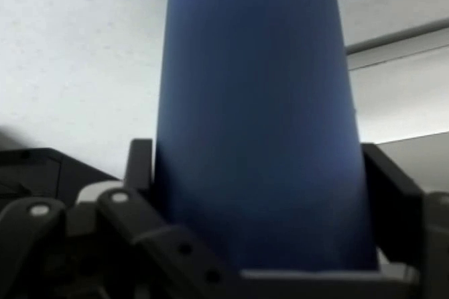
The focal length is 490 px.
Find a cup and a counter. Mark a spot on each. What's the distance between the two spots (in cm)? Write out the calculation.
Cup: pixel (251, 55), depth ≈ 13.5 cm
Counter: pixel (35, 22), depth ≈ 24.4 cm
Difference in the image plane ≈ 9.3 cm
Depth difference = 24.4 - 13.5 = 10.9 cm
Total distance = √(difference in the image plane² + depth difference²) = √(9.3² + 10.9²) = 14.3 cm
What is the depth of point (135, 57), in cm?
27.0
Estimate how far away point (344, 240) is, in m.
0.119
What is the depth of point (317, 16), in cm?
14.5
